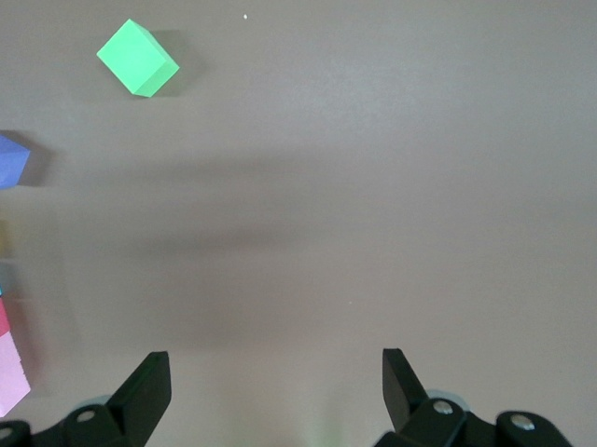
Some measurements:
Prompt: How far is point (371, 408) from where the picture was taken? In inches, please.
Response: 25.9 inches

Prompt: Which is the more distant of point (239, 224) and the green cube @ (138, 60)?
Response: Point (239, 224)

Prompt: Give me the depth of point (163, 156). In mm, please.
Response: 530 millimeters

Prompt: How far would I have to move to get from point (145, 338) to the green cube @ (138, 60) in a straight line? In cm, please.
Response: 43.6 centimeters

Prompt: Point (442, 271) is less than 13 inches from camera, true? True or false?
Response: False

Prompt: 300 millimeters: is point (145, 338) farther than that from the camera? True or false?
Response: True

